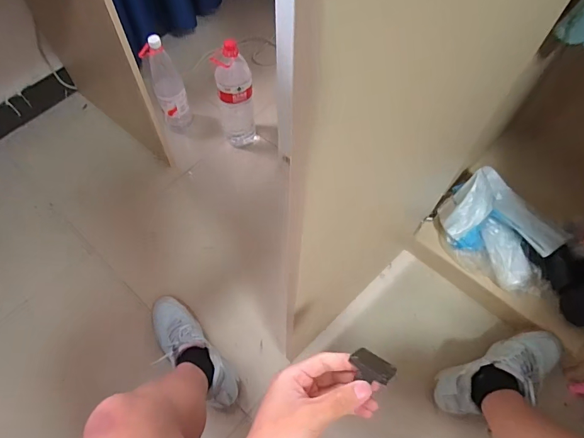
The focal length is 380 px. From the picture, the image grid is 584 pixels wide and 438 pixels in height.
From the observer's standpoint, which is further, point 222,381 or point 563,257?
point 563,257

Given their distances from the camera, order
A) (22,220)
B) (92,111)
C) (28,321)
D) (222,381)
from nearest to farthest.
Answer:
1. (222,381)
2. (28,321)
3. (22,220)
4. (92,111)

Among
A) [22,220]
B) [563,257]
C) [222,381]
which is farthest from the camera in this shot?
[22,220]

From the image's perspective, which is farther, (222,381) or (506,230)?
(506,230)

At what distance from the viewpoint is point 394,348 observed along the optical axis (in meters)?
0.903

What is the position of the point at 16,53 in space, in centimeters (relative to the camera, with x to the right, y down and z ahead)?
(-88.0, -52.9, 115.5)

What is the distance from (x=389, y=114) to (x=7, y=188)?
1.123 m

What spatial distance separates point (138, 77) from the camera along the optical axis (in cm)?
88.5

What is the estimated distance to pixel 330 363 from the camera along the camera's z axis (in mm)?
363

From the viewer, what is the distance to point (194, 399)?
1.889 feet

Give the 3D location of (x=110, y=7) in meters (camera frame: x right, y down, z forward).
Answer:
(-0.368, -0.428, 0.749)

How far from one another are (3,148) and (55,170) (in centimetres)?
22.8

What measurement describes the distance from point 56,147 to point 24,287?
44.9 cm

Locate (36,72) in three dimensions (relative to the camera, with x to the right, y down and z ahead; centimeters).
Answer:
(-85.1, -48.8, 121.3)

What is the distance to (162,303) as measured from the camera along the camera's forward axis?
86.1 centimetres

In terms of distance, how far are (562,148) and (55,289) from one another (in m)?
1.358

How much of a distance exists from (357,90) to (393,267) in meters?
0.435

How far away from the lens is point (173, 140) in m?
1.216

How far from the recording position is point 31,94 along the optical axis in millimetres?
1231

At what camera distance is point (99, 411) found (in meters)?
0.390

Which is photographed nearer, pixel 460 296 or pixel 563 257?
pixel 563 257

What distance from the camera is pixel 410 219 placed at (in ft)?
3.125

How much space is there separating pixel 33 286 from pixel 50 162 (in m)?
0.393
